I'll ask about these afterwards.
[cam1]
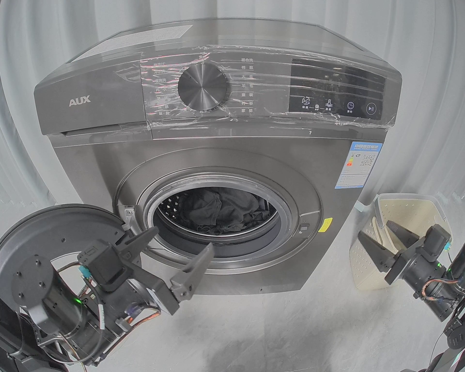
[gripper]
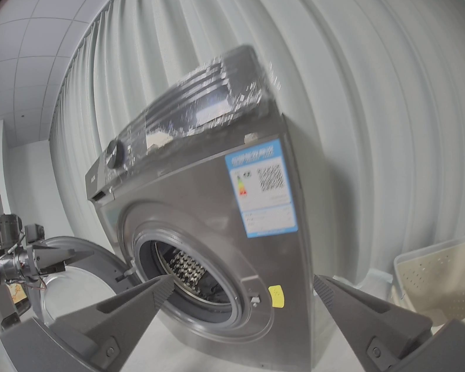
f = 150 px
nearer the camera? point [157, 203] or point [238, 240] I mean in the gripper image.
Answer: Point [238, 240]
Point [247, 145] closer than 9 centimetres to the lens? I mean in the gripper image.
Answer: No
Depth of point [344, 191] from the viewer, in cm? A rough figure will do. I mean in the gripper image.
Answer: 51 centimetres
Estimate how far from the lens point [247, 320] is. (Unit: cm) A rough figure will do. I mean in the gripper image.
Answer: 26 centimetres
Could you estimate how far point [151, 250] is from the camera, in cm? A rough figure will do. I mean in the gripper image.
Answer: 39 centimetres
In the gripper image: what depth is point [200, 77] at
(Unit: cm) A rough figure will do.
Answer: 17 centimetres
